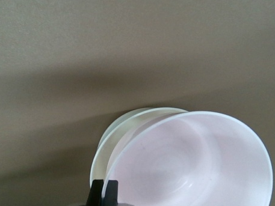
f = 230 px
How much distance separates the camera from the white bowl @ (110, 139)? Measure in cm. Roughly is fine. around 21 centimetres
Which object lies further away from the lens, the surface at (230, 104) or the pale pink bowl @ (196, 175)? the surface at (230, 104)
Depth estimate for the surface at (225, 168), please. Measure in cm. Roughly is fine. around 20 centimetres
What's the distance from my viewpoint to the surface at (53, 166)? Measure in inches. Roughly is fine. around 9 inches
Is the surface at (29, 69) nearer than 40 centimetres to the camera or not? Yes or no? yes
